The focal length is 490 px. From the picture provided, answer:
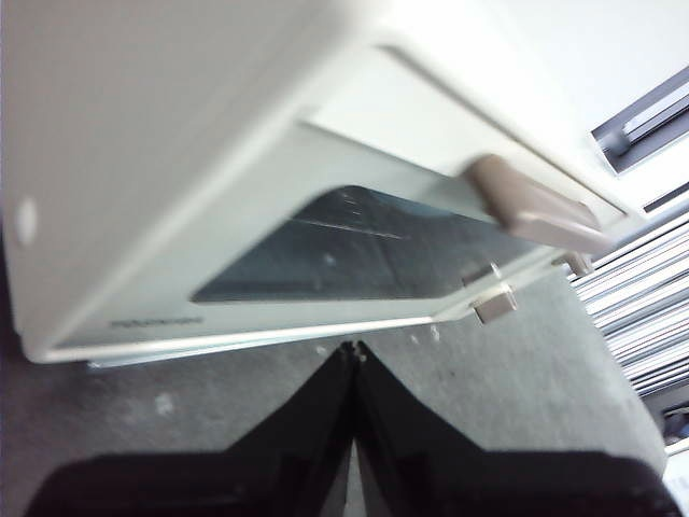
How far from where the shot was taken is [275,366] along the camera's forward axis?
0.312m

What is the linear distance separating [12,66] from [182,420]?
0.174 meters

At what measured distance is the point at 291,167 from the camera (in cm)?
12.9

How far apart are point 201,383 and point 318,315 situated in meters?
0.074

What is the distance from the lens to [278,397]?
300mm

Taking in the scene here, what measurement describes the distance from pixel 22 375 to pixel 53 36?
0.139 meters

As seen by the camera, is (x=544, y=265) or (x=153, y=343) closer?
(x=153, y=343)

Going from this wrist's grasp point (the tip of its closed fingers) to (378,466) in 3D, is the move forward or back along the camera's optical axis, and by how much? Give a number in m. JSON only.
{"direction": "back", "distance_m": 0.036}

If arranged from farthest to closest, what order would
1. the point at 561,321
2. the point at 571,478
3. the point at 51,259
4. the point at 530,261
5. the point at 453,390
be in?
the point at 561,321 → the point at 453,390 → the point at 530,261 → the point at 51,259 → the point at 571,478

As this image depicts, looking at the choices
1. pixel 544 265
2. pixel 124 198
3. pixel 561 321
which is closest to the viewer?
pixel 124 198

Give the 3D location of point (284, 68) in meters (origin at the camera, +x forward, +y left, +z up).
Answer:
(0.103, 0.014, 0.040)

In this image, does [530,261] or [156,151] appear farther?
[530,261]

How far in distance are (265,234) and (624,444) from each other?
742mm

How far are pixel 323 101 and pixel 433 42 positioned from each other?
0.027m

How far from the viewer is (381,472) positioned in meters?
0.084

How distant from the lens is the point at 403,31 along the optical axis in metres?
0.099

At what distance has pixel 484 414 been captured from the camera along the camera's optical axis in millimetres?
467

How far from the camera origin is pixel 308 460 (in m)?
0.074

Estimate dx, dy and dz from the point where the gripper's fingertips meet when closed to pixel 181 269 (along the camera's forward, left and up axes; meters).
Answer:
(0.033, 0.056, 0.026)

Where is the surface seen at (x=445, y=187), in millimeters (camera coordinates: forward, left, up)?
(179, -34, 26)

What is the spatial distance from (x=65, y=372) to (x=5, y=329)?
3.1 centimetres

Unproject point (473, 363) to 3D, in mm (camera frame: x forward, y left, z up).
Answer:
(501, -123, -107)

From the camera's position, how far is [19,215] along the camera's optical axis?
0.589 feet

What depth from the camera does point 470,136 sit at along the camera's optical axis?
0.145m

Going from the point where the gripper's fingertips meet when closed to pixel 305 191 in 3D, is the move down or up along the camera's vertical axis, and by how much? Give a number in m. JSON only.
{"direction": "up", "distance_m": 0.050}

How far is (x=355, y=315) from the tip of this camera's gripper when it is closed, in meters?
0.181

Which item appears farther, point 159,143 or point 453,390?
point 453,390
